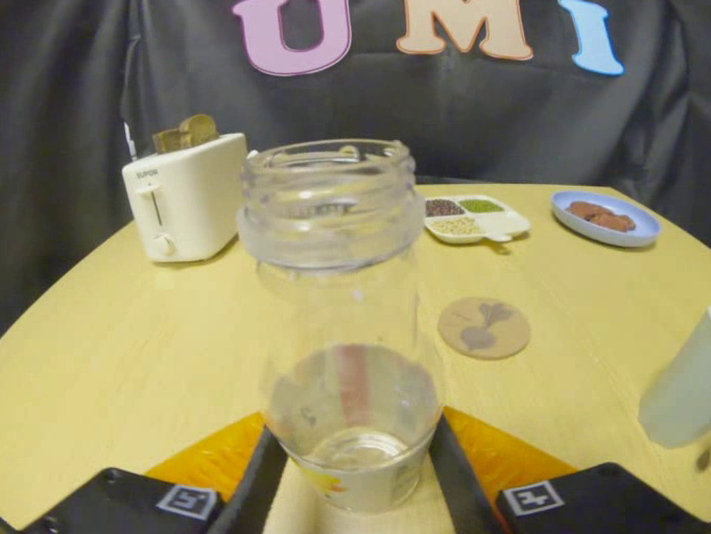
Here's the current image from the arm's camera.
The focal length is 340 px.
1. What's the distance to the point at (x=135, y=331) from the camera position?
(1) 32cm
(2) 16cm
1
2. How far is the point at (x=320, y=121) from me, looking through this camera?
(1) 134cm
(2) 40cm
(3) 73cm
3
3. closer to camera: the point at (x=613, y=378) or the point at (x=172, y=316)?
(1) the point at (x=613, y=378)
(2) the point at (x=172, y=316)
1
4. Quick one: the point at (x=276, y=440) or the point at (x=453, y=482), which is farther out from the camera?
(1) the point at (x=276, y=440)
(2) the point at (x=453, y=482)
1
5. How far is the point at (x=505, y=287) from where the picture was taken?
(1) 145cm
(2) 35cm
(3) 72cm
2
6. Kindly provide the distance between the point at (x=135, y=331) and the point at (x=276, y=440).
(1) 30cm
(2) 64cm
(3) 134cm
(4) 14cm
1
